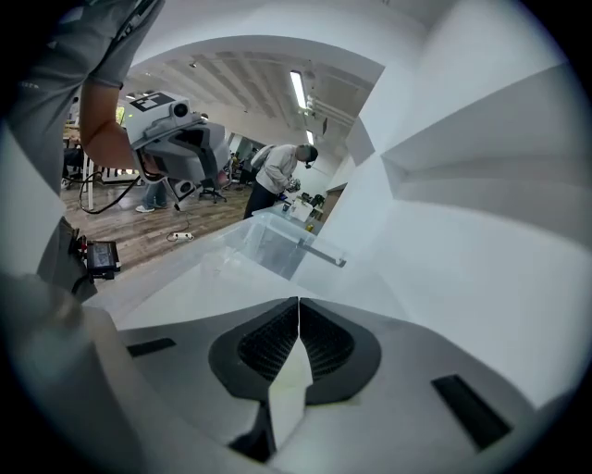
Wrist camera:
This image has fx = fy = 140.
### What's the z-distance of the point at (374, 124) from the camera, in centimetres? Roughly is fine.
Roughly 51cm.

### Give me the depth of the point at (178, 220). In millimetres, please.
1671mm.

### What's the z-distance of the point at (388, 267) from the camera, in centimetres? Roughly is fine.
I'd estimate 42cm.

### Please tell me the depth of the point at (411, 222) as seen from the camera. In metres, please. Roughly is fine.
Depth: 0.40m.

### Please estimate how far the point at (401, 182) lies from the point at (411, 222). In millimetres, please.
Roughly 264mm in a straight line.

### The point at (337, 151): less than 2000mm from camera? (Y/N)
N

